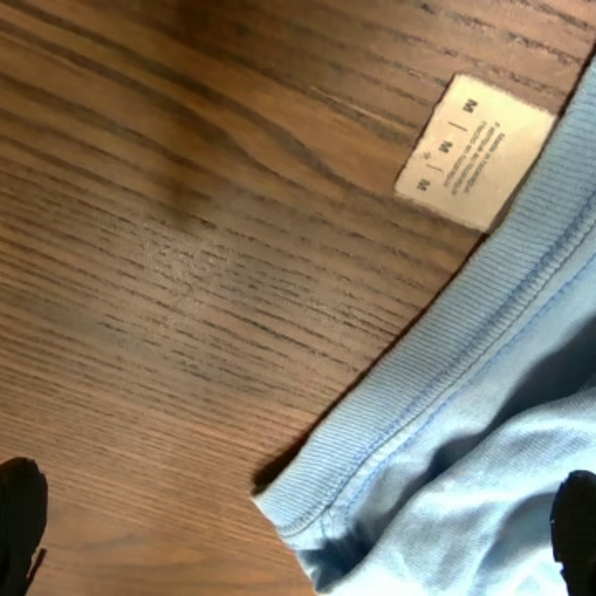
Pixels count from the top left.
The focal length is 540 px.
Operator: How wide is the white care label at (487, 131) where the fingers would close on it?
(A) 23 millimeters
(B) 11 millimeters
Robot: A
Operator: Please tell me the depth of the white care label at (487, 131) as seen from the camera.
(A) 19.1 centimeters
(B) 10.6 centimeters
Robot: B
